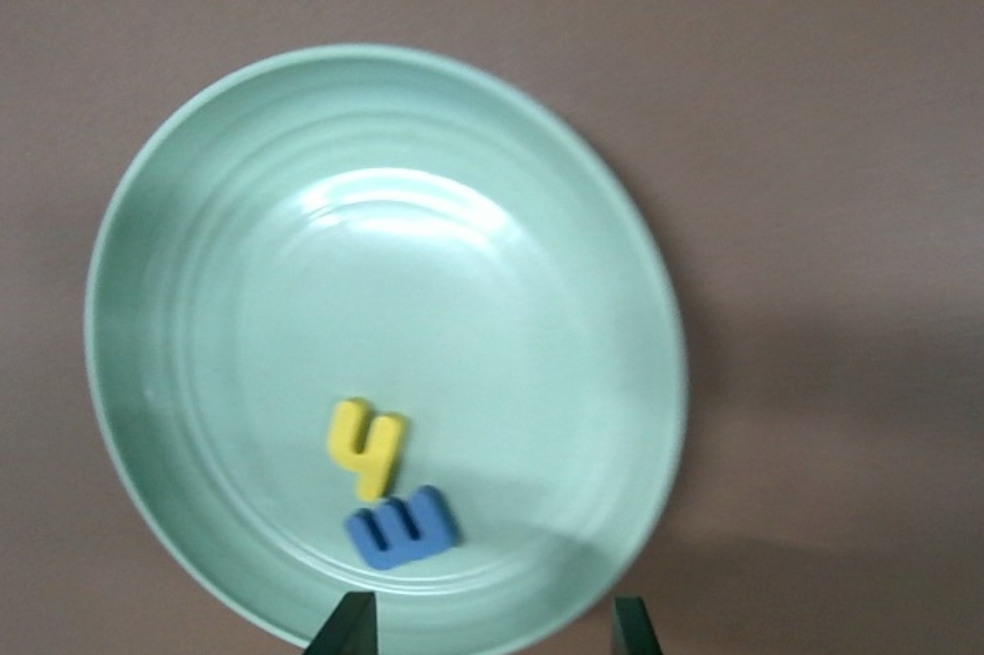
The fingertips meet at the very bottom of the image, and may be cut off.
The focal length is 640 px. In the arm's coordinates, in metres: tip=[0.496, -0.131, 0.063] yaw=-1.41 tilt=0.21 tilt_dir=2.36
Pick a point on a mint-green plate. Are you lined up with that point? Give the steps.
Mint-green plate: pixel (372, 223)
Going straight down, the gripper lands at: (535, 541)
Error right in the image ≈ -0.054 m
Error up in the image ≈ 0.110 m
Image right, in the arm's axes = (cos(yaw), sin(yaw)) = (cos(-1.41), sin(-1.41)) = (0.160, -0.987)
Image up, in the arm's axes = (-sin(yaw), cos(yaw)) = (0.987, 0.160)
Move = error right * image right + error up * image up = -0.054 * (0.160, -0.987) + 0.110 * (0.987, 0.160) = (0.100, 0.071) m
New position = tip + move = (0.496, -0.131) + (0.100, 0.071) = (0.596, -0.060) m
Distance to move = sqrt(0.100^2 + 0.071^2) = 0.123 m
Lined up (within 0.02 m)? 0.123 >= 0.02, so no
